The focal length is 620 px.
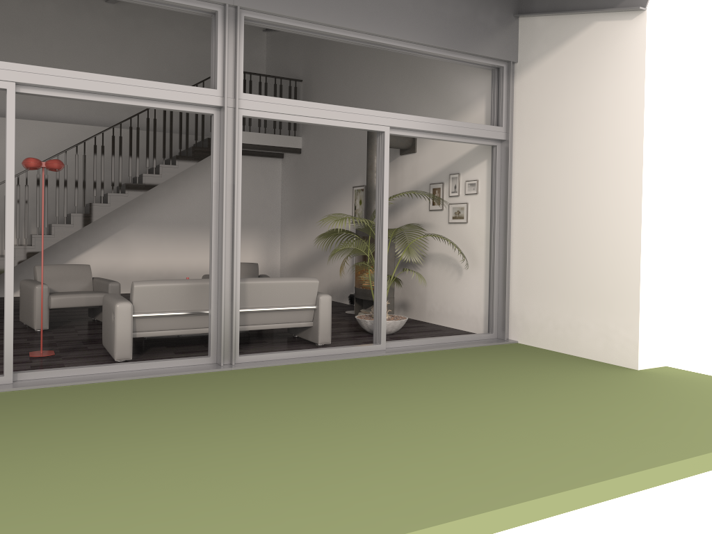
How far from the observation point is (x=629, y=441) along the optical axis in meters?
3.53

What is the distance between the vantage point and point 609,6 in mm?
5713

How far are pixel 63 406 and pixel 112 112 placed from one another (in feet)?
30.3

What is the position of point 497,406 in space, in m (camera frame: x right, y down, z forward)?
(0.97, 1.11, 4.20)

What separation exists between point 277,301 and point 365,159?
4.16m

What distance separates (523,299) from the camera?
667cm

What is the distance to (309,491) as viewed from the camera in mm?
2758

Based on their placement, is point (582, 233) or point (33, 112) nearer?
point (582, 233)

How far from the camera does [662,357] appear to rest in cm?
559

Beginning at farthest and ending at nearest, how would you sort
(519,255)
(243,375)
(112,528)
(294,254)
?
(294,254) > (519,255) > (243,375) > (112,528)

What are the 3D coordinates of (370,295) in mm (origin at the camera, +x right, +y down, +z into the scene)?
(197, 686, 8125)

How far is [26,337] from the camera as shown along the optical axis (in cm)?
654

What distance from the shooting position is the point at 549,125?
20.9ft

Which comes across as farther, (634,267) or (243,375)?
(634,267)

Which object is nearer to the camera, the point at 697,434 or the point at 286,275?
the point at 697,434

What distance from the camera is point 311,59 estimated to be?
11.5m

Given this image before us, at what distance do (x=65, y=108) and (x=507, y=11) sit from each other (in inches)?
342

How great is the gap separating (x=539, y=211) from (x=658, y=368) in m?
1.90

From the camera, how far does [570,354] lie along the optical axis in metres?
6.09

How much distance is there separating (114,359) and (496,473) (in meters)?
3.77

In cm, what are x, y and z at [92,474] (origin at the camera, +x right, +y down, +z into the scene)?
(-125, 109, 291)

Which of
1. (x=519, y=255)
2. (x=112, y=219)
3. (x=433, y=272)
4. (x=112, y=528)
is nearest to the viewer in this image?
(x=112, y=528)

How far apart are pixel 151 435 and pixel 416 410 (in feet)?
5.45
